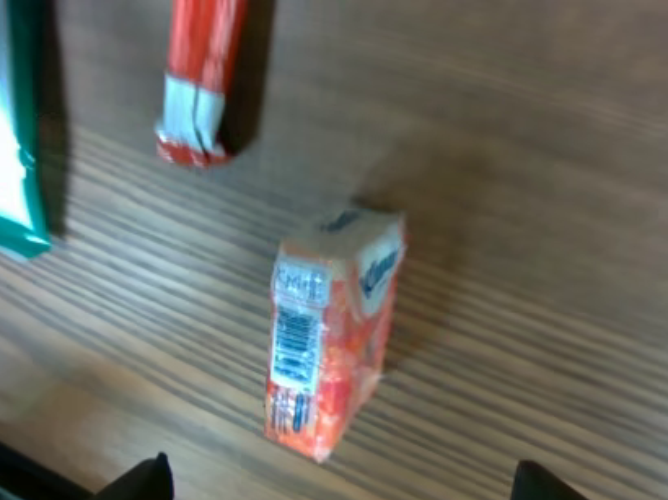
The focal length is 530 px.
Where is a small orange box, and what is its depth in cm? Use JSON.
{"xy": [333, 287], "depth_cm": 14.8}
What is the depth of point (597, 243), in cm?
16.8
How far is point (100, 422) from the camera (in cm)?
30.3
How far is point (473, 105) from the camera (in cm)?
16.6
